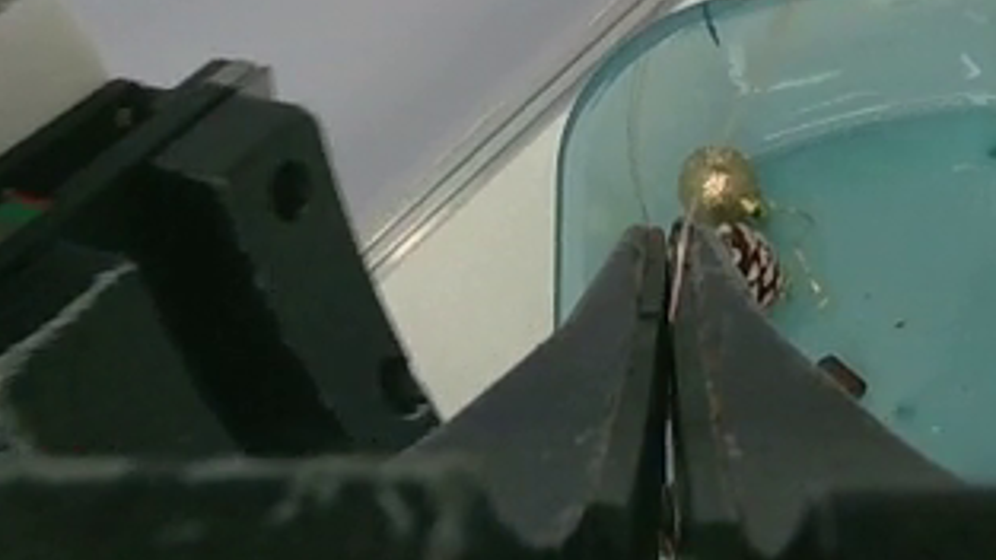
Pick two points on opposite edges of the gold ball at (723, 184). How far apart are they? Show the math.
Physical size ≈ 3.8 cm
Endpoints: (678, 188), (758, 182)
Apparent size = √((758 - 678)² + (188 - 182)²) = 80 px
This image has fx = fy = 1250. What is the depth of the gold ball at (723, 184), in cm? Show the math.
Distance from the camera = focal length × physical size / apparent size = 1250 × 3.8 / 80 = 59.4 cm
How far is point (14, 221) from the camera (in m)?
0.142
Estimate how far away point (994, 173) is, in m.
0.580
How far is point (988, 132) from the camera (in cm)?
59.3
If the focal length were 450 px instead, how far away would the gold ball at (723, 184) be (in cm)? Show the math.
Distance from the camera = focal length × physical size / apparent size = 450 × 3.8 / 80 = 21.4 cm
